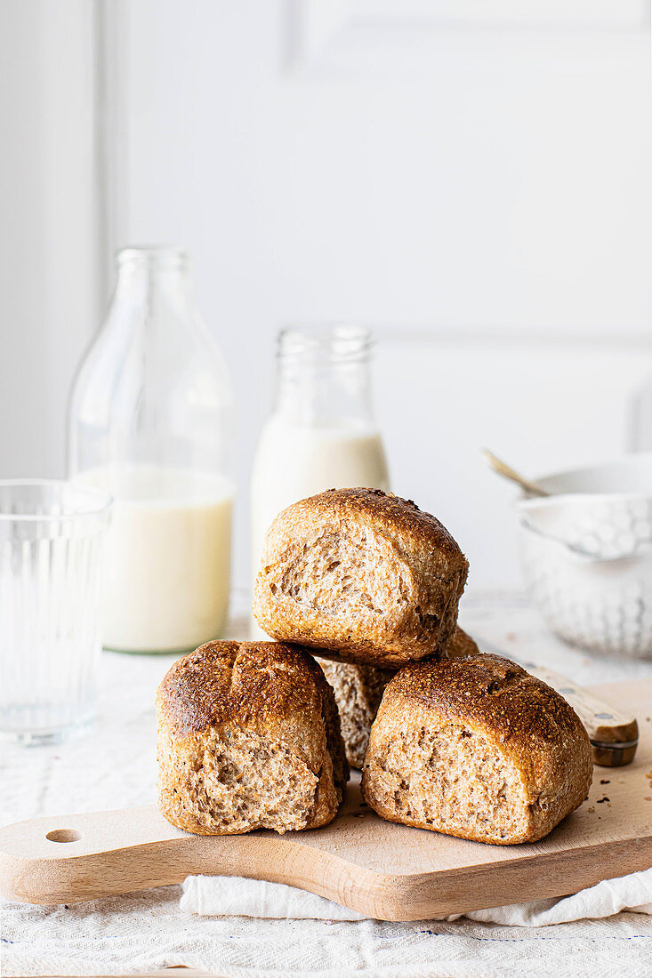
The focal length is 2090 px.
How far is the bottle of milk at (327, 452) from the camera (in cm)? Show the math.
Endpoints: (363, 328), (252, 578)
Actual span ~ 13.6 cm
Span in the image = sqrt((363 - 252)**2 + (578 - 328)**2) = 274 px
Distance = focal length * actual span / span in the image = 2090 * 13.6 / 274 = 103.7 cm
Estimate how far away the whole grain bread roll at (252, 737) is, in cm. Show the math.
Endpoints: (249, 641), (249, 832)
Actual span ~ 7.5 cm
Span in the image = 832 - 641 = 191 px
Distance = focal length * actual span / span in the image = 2090 * 7.5 / 191 = 82.1 cm
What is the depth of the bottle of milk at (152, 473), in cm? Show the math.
Endpoints: (150, 246), (150, 652)
Actual span ~ 20.7 cm
Span in the image = 652 - 246 = 406 px
Distance = focal length * actual span / span in the image = 2090 * 20.7 / 406 = 106.6 cm
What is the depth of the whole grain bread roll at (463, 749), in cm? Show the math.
Endpoints: (363, 767), (593, 767)
Actual span ~ 9.1 cm
Span in the image = 593 - 363 = 230 px
Distance = focal length * actual span / span in the image = 2090 * 9.1 / 230 = 82.7 cm
